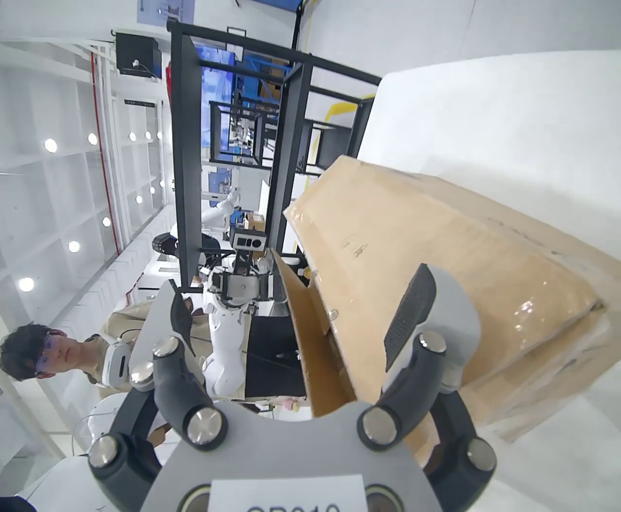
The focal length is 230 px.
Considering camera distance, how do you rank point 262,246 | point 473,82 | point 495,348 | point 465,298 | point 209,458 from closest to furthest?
point 209,458 → point 465,298 → point 495,348 → point 473,82 → point 262,246

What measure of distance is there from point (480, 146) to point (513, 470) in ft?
1.288

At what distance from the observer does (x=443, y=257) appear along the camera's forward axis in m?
0.142

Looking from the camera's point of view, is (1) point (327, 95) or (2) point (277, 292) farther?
(1) point (327, 95)

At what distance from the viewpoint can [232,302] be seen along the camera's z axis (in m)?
0.421

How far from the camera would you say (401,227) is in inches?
7.35

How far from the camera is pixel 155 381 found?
0.070 metres

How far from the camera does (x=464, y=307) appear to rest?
0.252 feet

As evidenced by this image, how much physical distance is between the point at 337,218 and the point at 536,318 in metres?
0.196

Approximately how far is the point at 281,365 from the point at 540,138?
33.72 inches

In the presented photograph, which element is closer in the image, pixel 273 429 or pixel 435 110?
pixel 273 429

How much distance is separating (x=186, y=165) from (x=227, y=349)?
548mm

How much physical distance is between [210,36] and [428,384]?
2.609 feet

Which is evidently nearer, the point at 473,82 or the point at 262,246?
the point at 473,82

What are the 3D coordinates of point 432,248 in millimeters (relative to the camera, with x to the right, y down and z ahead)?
(83, -4, 151)

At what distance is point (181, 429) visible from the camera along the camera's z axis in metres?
0.059

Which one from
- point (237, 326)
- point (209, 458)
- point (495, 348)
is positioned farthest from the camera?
point (237, 326)

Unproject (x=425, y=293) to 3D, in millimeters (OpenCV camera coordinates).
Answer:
(43, 13, 83)

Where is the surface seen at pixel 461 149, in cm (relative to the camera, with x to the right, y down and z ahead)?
(22.6, -15.2, 32.4)

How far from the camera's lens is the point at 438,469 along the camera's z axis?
0.064 metres

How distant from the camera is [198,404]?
0.063m

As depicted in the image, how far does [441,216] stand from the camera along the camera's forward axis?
15.5 centimetres

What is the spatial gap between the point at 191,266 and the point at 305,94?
0.667m
